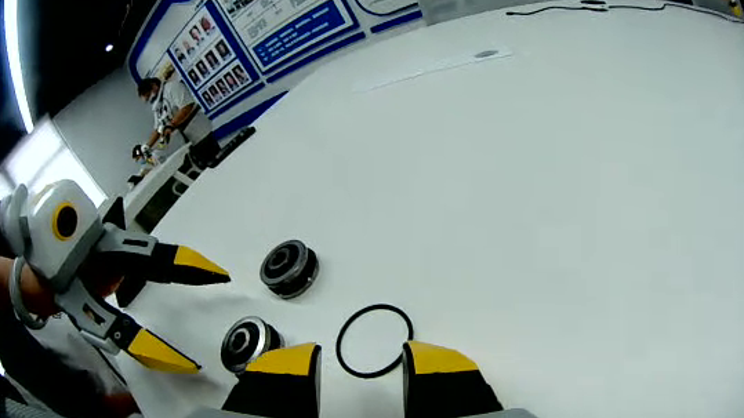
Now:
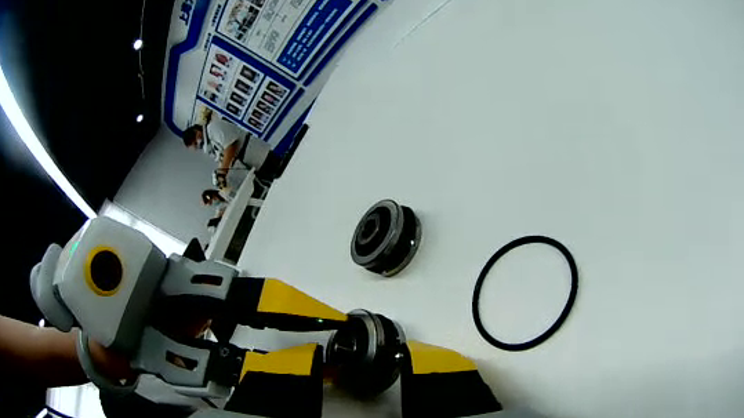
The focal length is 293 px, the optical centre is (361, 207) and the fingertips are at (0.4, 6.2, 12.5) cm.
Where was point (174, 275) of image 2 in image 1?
[109, 238]
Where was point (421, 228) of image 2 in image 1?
[318, 270]
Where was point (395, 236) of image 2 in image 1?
[297, 271]
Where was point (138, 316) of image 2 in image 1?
[76, 264]
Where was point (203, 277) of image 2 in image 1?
[132, 241]
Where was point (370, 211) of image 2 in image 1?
[283, 245]
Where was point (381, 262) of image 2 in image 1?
[281, 287]
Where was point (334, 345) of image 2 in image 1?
[232, 338]
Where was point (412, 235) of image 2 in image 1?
[310, 273]
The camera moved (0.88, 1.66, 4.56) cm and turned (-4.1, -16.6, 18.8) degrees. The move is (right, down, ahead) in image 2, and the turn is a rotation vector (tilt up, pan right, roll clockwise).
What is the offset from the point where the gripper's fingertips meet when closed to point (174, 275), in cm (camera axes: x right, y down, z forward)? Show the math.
Match in image 1: (109, 238)
Lens distortion: too large to triangulate
Depth by eye ~ 15.7 cm
Right of the camera ~ -12.0 cm
Down from the camera ~ 4.3 cm
From the fingertips = (right, down, depth) - fingertips = (-12.0, 4.3, 15.7) - (0.4, 6.2, 12.5) = (-12.4, -1.9, 3.2) cm
Would the fingertips close on that exact spot? no
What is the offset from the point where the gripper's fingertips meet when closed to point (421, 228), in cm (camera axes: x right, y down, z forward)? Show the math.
Match in image 1: (318, 270)
Lens distortion: too large to triangulate
Depth by eye ~ 16.4 cm
Right of the camera = (x - centre x) * depth / focal length = (421 - 361) * 16.4 / 293 = 3.4 cm
Down from the camera = (y - centre y) * depth / focal length = (228 - 207) * 16.4 / 293 = 1.2 cm
From the fingertips = (right, down, depth) - fingertips = (3.4, 1.2, 16.4) - (0.4, 6.2, 12.5) = (3.0, -5.0, 3.9) cm
Would the fingertips close on that exact spot? no
